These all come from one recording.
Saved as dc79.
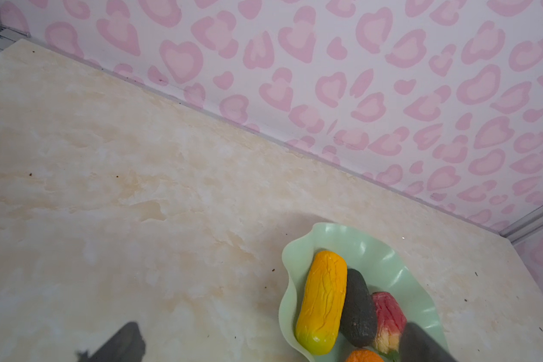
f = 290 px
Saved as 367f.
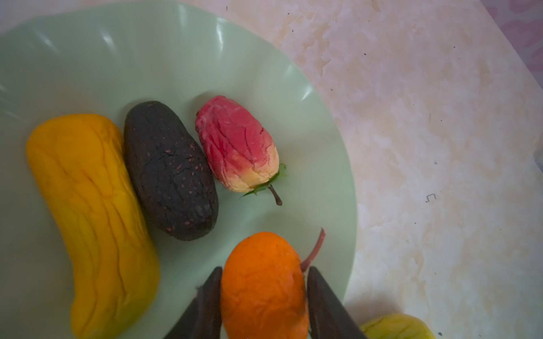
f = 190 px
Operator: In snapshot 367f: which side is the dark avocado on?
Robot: left
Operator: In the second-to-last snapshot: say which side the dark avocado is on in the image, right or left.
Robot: right
